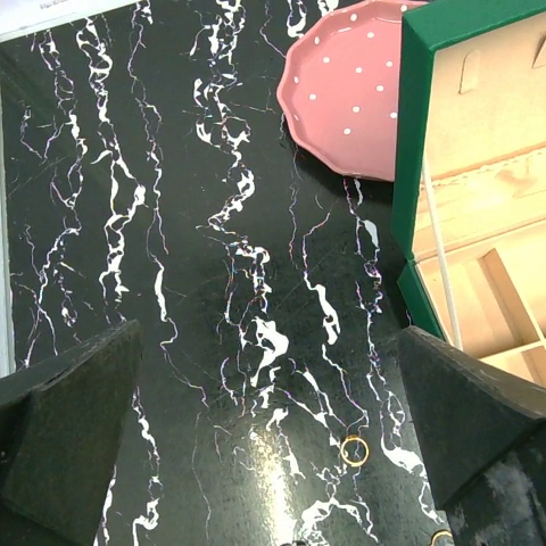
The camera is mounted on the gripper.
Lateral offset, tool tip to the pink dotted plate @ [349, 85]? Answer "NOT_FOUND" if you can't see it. 7.1 cm right
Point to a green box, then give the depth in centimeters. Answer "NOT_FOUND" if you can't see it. [411, 137], 23.6 cm
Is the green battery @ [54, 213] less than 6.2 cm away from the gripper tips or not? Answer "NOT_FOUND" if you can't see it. NOT_FOUND
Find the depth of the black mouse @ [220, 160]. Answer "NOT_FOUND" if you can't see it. NOT_FOUND
